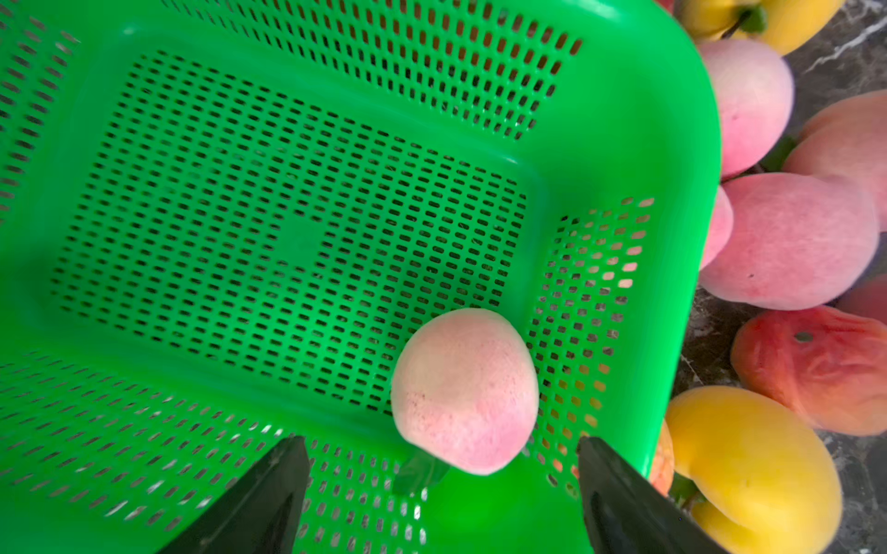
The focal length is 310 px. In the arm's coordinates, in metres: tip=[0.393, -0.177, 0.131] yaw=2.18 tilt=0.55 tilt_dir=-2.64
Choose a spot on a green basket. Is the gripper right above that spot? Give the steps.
Green basket: pixel (284, 177)
Going straight down, the gripper lands at: (433, 405)
Gap right in the picture ≈ -0.095 m
Gap up in the picture ≈ 0.120 m
Picture right, in the arm's axes = (cos(yaw), sin(yaw)) = (cos(2.18), sin(2.18)) = (-0.572, 0.820)
Picture up, in the arm's axes = (-sin(yaw), cos(yaw)) = (-0.820, -0.572)
Move = gap right * picture right + gap up * picture up = -0.095 * (-0.572, 0.820) + 0.120 * (-0.820, -0.572) = (-0.044, -0.147) m
Goal = tip + move = (0.393, -0.177) + (-0.044, -0.147) = (0.349, -0.324) m
Length of the move = sqrt((-0.044)^2 + (-0.147)^2) = 0.153 m
Lined up (within 0.02 m)? 0.153 >= 0.02, so no
